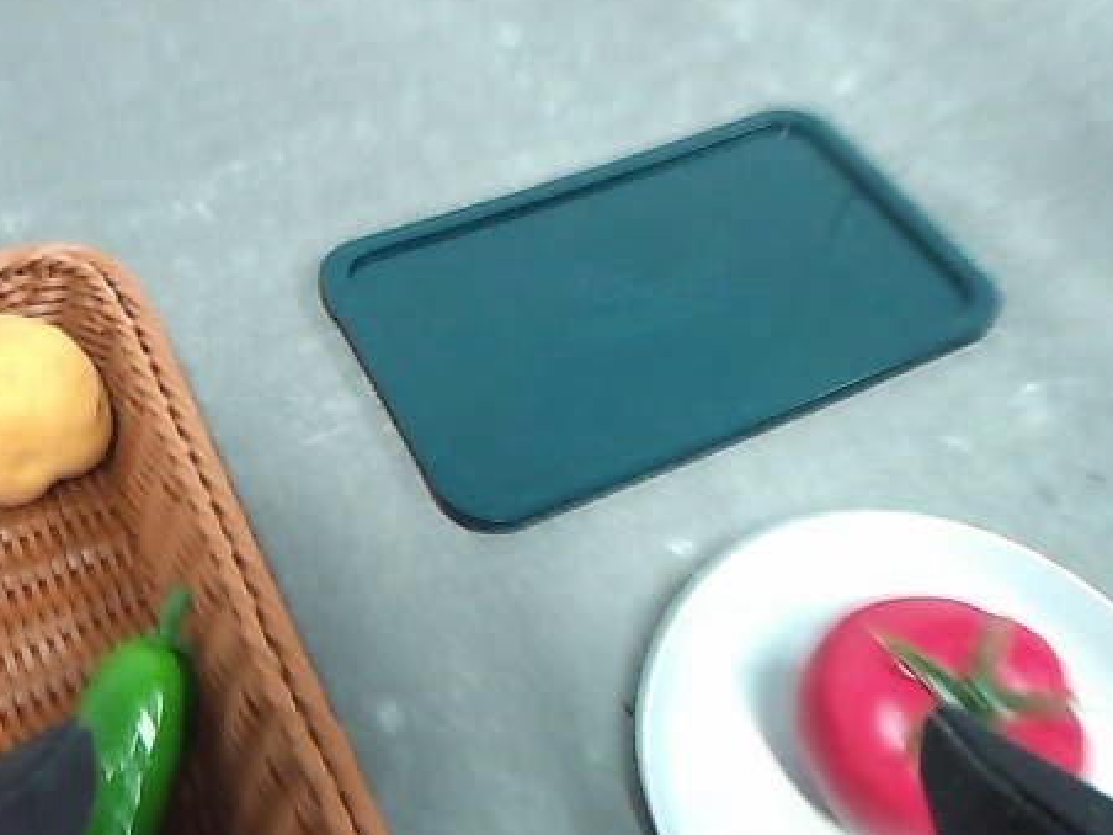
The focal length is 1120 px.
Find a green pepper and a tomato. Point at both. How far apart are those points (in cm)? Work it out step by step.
Green pepper: pixel (136, 698), depth ≈ 32.4 cm
Tomato: pixel (897, 658), depth ≈ 34.4 cm
Difference in the image plane ≈ 22.7 cm
Depth difference = 34.4 − 32.4 = 2.0 cm
Distance = √(difference in the image plane² + depth difference²) = √(22.7² + 2.0²) = 22.8 cm
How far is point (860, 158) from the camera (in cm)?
54.3
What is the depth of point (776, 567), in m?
0.402
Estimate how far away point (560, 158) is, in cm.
54.9
